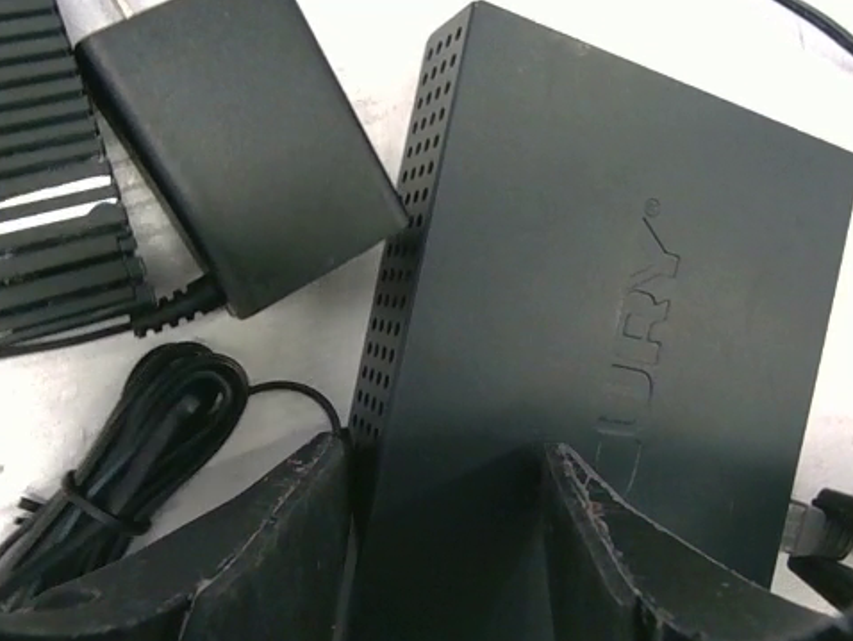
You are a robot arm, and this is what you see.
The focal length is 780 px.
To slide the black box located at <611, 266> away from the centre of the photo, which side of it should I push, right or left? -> Left
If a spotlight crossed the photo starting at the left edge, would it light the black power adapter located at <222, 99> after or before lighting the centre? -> Before
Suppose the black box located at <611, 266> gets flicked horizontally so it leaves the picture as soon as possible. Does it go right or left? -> Right
